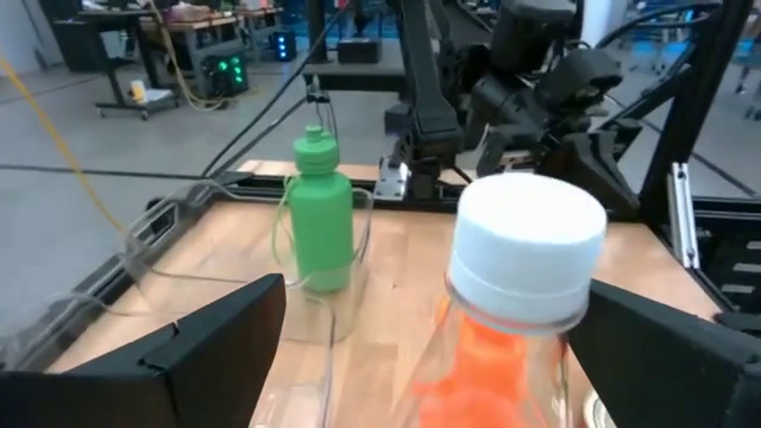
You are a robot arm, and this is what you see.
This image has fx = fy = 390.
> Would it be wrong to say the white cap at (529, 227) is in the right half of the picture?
no
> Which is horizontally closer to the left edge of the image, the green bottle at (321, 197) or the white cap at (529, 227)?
the green bottle
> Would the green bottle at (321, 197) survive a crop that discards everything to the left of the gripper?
no
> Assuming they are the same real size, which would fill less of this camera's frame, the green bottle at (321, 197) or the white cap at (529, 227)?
the green bottle
